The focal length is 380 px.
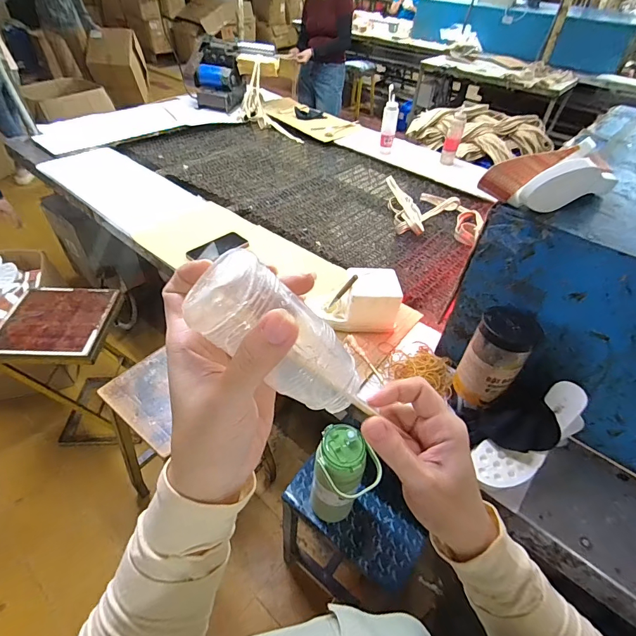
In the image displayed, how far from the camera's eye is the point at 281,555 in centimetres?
123.1

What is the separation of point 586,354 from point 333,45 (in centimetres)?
240.3

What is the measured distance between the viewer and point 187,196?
125.4 cm

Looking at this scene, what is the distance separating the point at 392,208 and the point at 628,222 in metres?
0.844

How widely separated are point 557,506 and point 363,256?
789 millimetres

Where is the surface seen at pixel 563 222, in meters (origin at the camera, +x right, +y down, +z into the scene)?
(0.362, -0.141, 0.558)

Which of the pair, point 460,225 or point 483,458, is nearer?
point 483,458

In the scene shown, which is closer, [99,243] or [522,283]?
[522,283]

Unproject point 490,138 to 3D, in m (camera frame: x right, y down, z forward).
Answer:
(0.784, -0.815, 1.716)

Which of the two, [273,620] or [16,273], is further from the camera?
[16,273]

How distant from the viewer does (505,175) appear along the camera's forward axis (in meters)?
0.561

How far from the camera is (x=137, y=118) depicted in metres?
1.682

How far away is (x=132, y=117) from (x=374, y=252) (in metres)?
1.325

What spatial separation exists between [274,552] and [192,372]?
127.2 centimetres

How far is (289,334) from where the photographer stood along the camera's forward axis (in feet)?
0.573

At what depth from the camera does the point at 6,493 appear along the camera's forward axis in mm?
1351

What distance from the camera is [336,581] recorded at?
1076mm

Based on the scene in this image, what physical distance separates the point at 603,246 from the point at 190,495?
59.2 cm

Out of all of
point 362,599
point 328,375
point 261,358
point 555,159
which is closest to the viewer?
point 261,358

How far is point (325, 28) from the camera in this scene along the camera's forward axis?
228.1 cm

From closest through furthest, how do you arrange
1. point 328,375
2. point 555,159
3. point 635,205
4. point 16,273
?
point 328,375, point 555,159, point 635,205, point 16,273

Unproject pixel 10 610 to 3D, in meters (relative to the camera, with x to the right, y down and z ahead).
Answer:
(-0.906, 0.863, 1.114)

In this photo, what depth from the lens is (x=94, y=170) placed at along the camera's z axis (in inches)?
52.46
